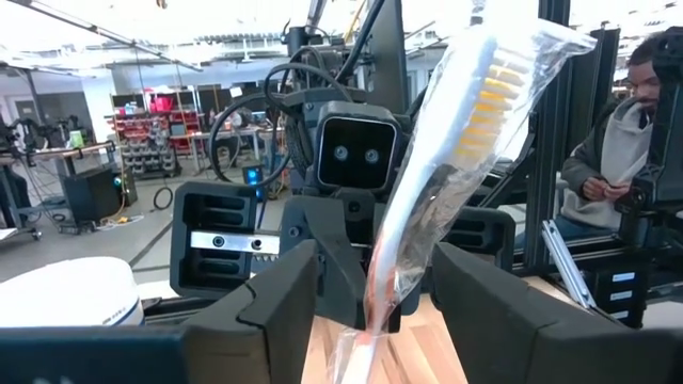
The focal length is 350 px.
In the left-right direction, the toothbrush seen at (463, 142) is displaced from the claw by 0.9 in right.
